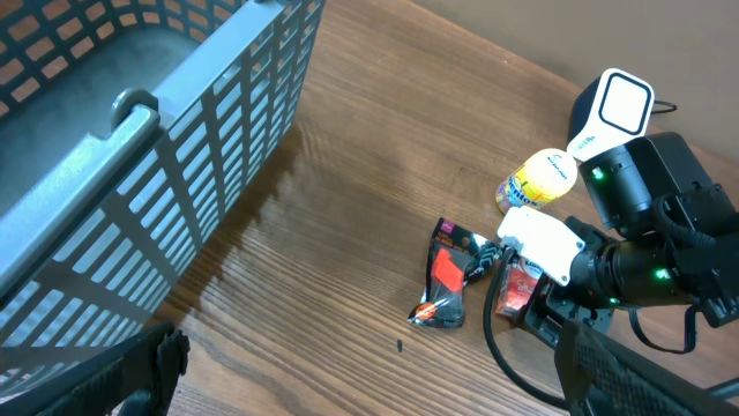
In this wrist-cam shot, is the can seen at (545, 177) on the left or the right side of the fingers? Right for the can seen at (545, 177).
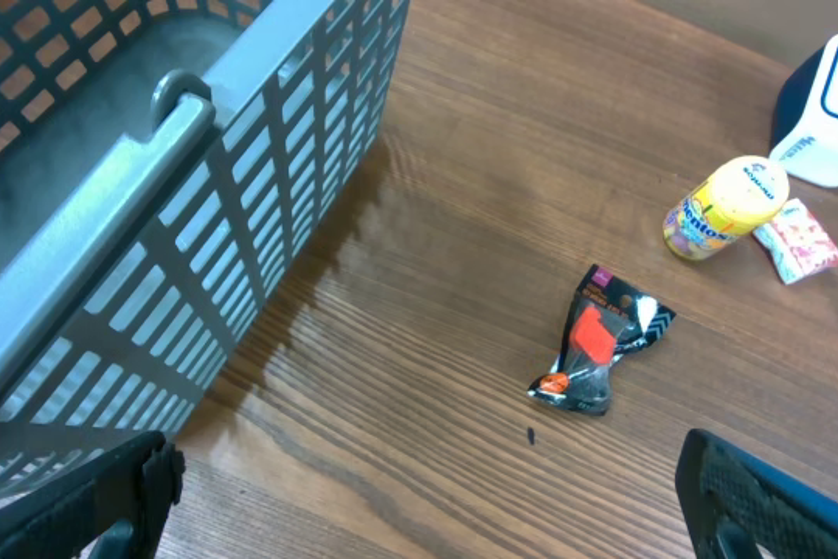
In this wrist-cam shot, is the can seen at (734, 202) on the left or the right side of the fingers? Right for the can seen at (734, 202).
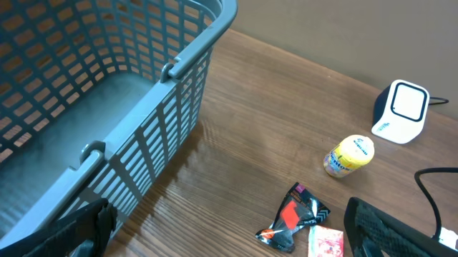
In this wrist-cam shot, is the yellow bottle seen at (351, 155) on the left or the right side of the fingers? Right for the yellow bottle seen at (351, 155).
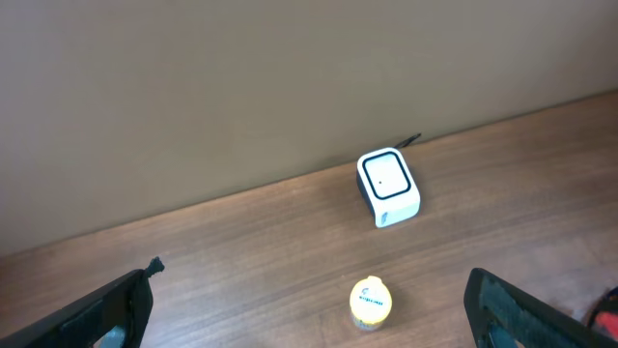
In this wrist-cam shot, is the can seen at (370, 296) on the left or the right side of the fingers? Right for the can seen at (370, 296).
